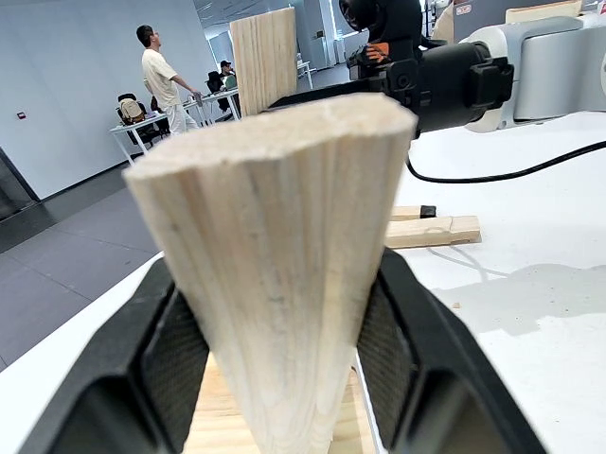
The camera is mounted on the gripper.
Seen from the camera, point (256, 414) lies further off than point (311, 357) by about 2 centimetres.
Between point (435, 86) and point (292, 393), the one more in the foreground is point (292, 393).
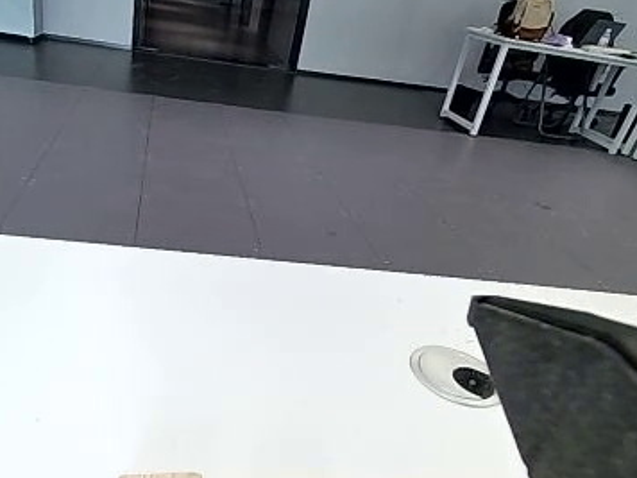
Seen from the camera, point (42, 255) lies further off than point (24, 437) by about 17 centimetres.
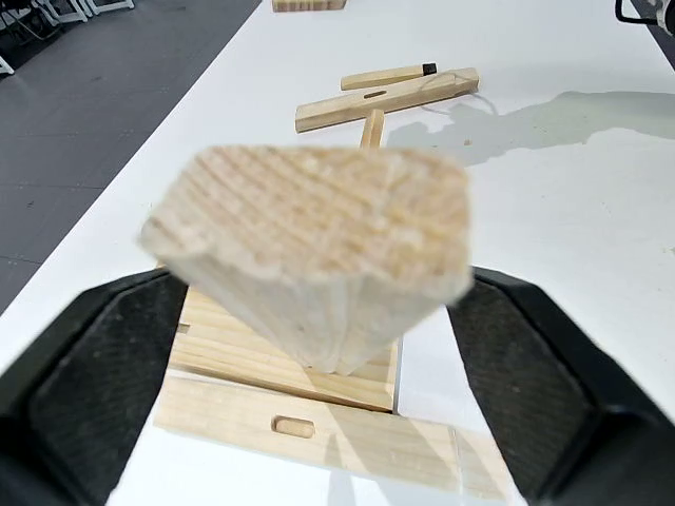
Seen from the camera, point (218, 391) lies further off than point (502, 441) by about 17 centimetres.
